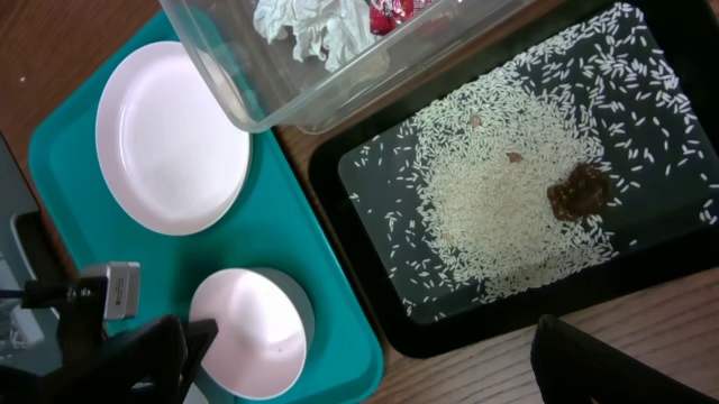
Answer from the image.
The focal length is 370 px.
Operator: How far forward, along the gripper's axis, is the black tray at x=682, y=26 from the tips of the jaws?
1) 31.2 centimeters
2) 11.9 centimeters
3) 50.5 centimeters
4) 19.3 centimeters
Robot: 4
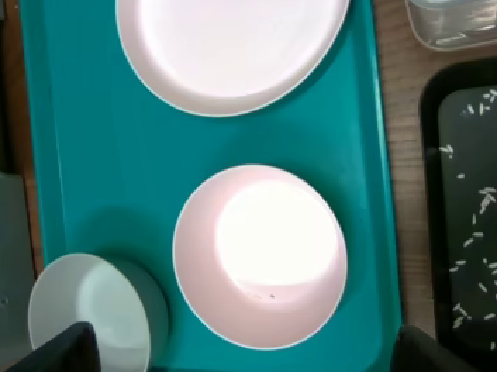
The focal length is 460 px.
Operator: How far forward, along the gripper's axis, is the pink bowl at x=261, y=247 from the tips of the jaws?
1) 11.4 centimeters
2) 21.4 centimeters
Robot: 2
